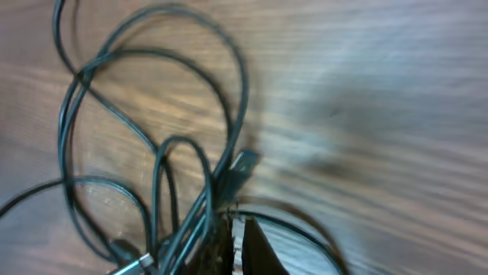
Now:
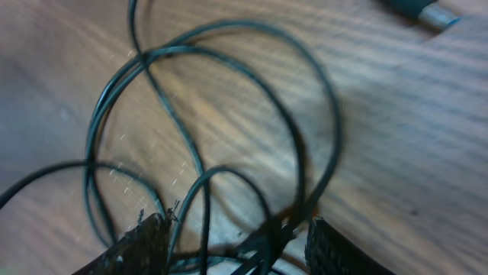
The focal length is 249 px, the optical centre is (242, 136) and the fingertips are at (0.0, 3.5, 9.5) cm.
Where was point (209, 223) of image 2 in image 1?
[175, 194]
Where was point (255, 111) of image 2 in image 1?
[182, 84]
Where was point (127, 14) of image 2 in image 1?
[53, 39]
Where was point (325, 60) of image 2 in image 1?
[218, 19]
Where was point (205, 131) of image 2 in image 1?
[151, 118]
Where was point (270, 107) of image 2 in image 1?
[192, 75]
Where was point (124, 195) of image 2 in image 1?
[106, 205]
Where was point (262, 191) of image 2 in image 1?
[201, 146]
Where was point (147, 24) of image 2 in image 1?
[76, 49]
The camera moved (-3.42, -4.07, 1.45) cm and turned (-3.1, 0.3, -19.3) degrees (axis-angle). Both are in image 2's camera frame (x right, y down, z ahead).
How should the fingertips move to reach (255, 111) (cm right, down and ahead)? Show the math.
In image 1: (182, 84)
Lens distortion: small
Corrected for the turn = (182, 84) rotated by (3.1, -0.3, 19.3) degrees = (203, 52)
Shift in y = 52 - 111 = -59 px
Pixels from centre = 52 - 136 = -84 px
Depth = (focal length × move down - pixels from centre × move ahead) / shift = (249 × (-4.07) - (-84) × 1.45) / (-59) = (-1013.43 - (-121.8)) / (-59) = -891.63 / (-59) = 15.1 cm
Right of the camera = (x - centre x) × depth / focal length = (255 - 242) × 15.1 / 249 = 0.8 cm
Down from the camera = (y - centre y) × depth / focal length = (111 - 136) × 15.1 / 249 = -1.5 cm
Offset = (right, down, depth) - fingertips = (0.8, -1.5, 15.1) - (0.0, 3.5, 9.5) = (0.8, -5.0, 5.6) cm
Between the fingers? no
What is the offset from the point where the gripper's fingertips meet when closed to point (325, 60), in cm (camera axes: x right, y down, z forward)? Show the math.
In image 1: (218, 19)
Lens distortion: small
Corrected for the turn = (218, 19) rotated by (3.1, -0.3, 19.3) degrees = (259, 1)
Shift in x = 259 - 325 = -66 px
Pixels from centre = 259 - 242 = 17 px
Depth = (focal length × move right - pixels from centre × move ahead) / shift = (249 × (-3.42) - 17 × 1.45) / (-66) = (-851.58 - 24.65) / (-66) = -876.23 / (-66) = 13.3 cm
Right of the camera = (x - centre x) × depth / focal length = (325 - 242) × 13.3 / 249 = 4.4 cm
Down from the camera = (y - centre y) × depth / focal length = (60 - 136) × 13.3 / 249 = -4.1 cm
Offset = (right, down, depth) - fingertips = (4.4, -4.1, 13.3) - (0.0, 3.5, 9.5) = (4.4, -7.6, 3.8) cm
Between the fingers? no
